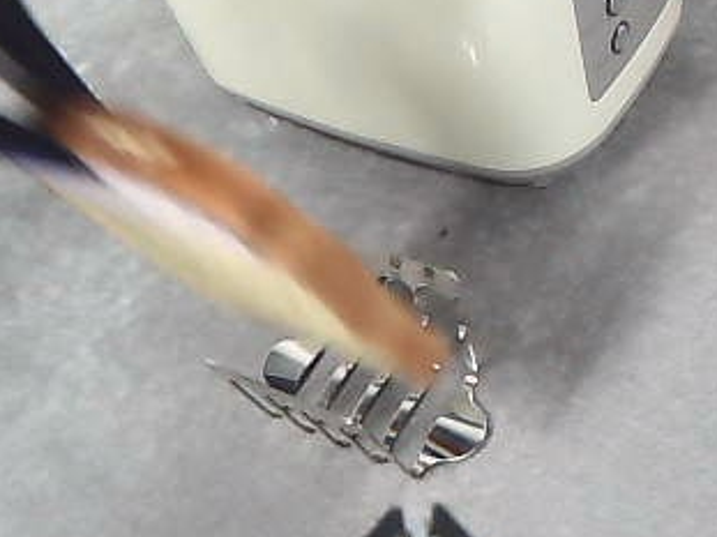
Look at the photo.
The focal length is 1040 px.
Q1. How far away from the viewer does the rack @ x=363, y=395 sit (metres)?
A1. 0.456 metres

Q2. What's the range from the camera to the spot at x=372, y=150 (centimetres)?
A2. 54.4 centimetres

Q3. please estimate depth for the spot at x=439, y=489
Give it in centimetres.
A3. 41.7 centimetres

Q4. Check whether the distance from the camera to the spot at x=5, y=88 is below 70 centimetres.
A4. Yep

